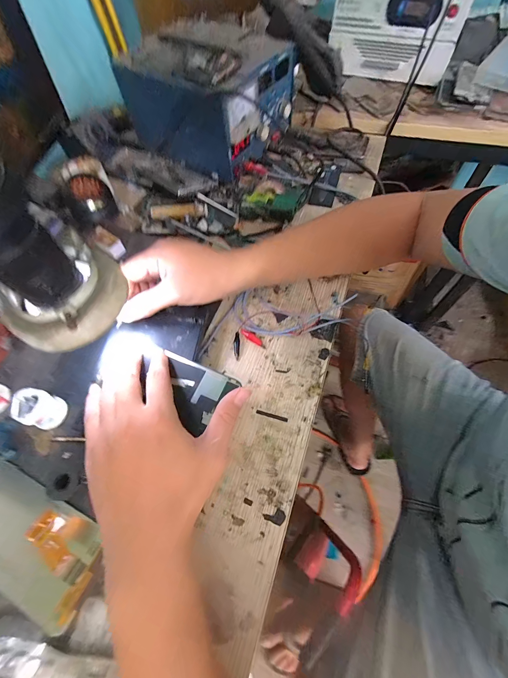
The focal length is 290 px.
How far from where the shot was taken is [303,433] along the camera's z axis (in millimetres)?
317

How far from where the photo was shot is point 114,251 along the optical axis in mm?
410

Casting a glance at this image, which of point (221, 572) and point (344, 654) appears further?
point (344, 654)

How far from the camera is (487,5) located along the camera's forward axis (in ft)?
2.182

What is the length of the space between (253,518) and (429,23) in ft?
2.911

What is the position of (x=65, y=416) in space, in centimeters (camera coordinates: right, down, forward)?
(-20.8, 8.6, 31.9)

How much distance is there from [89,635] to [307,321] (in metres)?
0.365

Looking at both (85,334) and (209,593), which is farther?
(209,593)

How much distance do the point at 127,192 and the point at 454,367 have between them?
2.261 feet

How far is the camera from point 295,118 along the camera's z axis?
63.2 cm

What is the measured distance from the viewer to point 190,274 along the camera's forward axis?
309 mm

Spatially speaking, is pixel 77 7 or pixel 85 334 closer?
pixel 85 334

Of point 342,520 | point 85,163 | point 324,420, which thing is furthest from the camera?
point 324,420

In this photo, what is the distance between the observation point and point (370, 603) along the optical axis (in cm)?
43.7

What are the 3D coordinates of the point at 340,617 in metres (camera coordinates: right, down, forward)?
(0.131, 0.422, 0.438)

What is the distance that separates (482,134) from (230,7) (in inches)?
21.29

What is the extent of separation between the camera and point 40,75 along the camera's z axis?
16.61 inches

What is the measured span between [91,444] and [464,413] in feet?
1.851

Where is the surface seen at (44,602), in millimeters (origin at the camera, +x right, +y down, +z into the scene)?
(-170, 214, 235)

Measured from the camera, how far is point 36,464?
29.7cm

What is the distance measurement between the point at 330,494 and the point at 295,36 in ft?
3.652

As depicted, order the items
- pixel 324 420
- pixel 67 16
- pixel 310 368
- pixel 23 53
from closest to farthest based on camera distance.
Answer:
1. pixel 310 368
2. pixel 23 53
3. pixel 67 16
4. pixel 324 420

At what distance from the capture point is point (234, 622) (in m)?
0.252
